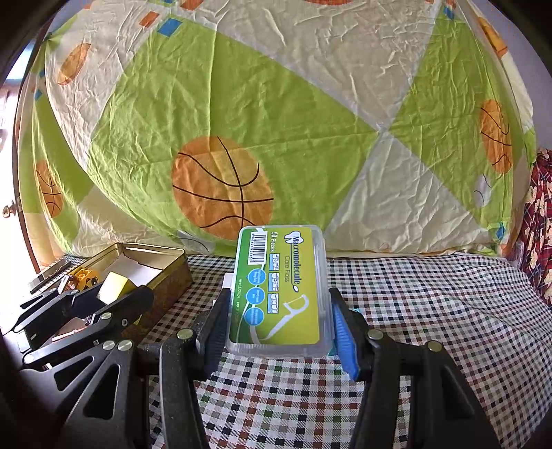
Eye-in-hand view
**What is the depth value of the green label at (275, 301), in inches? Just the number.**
3.9

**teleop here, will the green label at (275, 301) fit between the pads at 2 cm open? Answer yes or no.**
no

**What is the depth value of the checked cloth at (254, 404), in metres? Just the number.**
0.134

